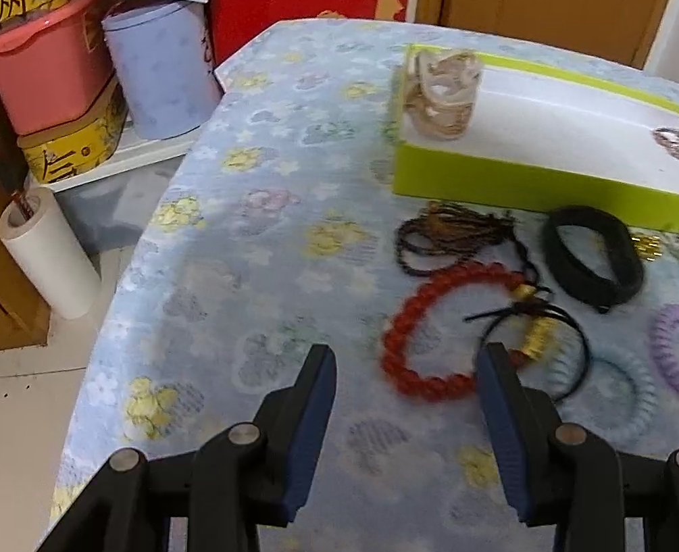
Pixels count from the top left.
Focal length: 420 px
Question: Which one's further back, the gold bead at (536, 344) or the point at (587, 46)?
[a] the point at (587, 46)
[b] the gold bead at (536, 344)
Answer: a

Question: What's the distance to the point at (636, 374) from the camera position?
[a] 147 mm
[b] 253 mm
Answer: a

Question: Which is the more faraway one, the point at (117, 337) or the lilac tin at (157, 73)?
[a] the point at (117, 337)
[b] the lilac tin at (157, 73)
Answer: b

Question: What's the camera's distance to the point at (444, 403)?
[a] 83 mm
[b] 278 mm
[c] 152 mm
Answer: c

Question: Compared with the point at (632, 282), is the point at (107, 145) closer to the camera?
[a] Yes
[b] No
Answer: b

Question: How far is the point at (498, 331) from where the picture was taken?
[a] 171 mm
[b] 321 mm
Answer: a

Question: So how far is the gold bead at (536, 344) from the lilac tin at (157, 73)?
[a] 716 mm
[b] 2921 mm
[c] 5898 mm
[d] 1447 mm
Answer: a

